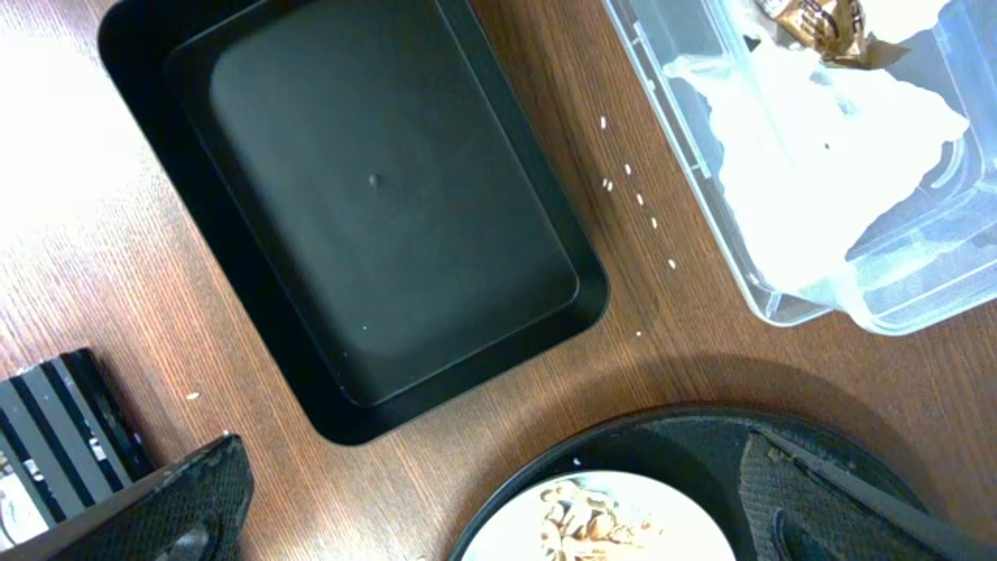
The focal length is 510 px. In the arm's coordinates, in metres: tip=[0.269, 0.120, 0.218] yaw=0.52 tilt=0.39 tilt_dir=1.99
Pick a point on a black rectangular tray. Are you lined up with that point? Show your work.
Black rectangular tray: at (327, 111)
Where the gripper would land: (484, 311)
Gap right in the image ≈ -0.096 m
Gap up in the image ≈ 0.123 m
Image right, in the arm's axes = (cos(yaw), sin(yaw)) = (cos(0.52), sin(0.52)) = (0.868, 0.497)
Image up, in the arm's axes = (-sin(yaw), cos(yaw)) = (-0.497, 0.868)
Move = gap right · image right + gap up · image up = -0.096 · (0.868, 0.497) + 0.123 · (-0.497, 0.868) = (-0.144, 0.059) m
Target = tip + move = (0.269, 0.120) + (-0.144, 0.059) = (0.125, 0.179) m
Distance to move = √((-0.144)² + 0.059²) = 0.156 m
Lined up (within 0.02 m)? 0.156 ≥ 0.02, so no
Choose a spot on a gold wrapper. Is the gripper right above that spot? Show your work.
Gold wrapper: at (832, 33)
Where the gripper would land: (484, 311)
Gap right in the image ≈ 0.201 m
Gap up in the image ≈ 0.166 m
Image right, in the arm's axes = (cos(yaw), sin(yaw)) = (cos(0.52), sin(0.52)) = (0.868, 0.497)
Image up, in the arm's axes = (-sin(yaw), cos(yaw)) = (-0.497, 0.868)
Move = gap right · image right + gap up · image up = 0.201 · (0.868, 0.497) + 0.166 · (-0.497, 0.868) = (0.092, 0.244) m
Target = tip + move = (0.269, 0.120) + (0.092, 0.244) = (0.361, 0.364) m
Distance to move = √(0.092² + 0.244²) = 0.261 m
Lined up (within 0.02 m)? 0.261 ≥ 0.02, so no
